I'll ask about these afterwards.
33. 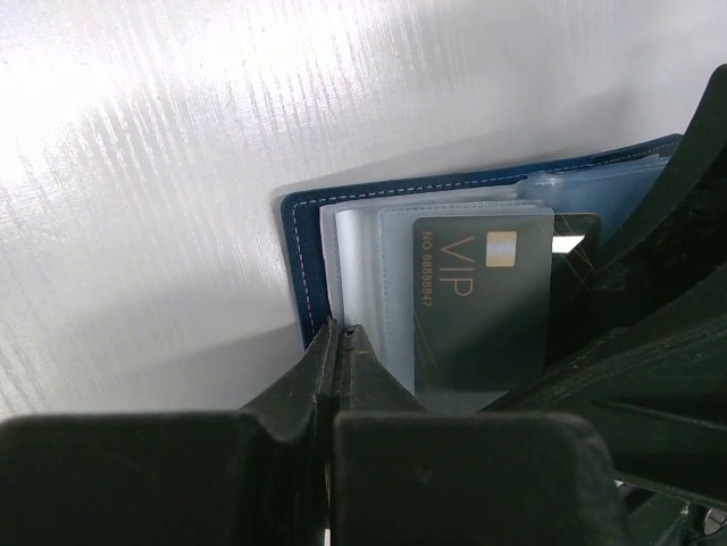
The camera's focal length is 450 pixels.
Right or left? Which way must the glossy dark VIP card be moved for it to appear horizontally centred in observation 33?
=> left
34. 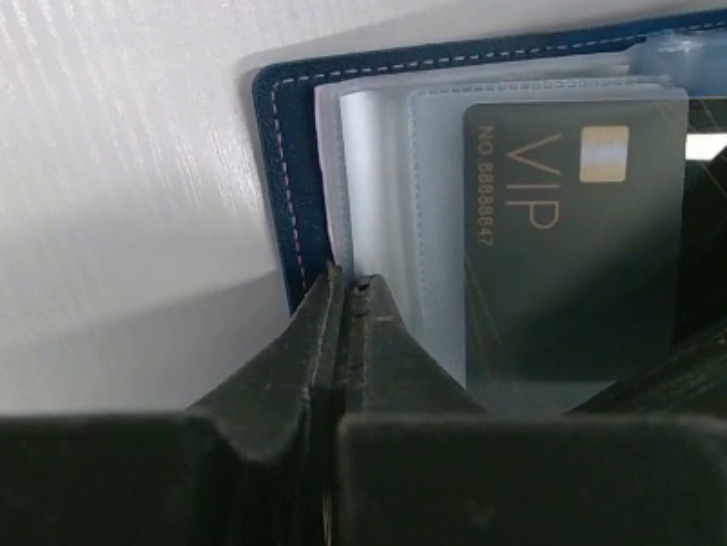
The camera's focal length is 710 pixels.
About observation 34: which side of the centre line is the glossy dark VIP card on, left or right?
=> right
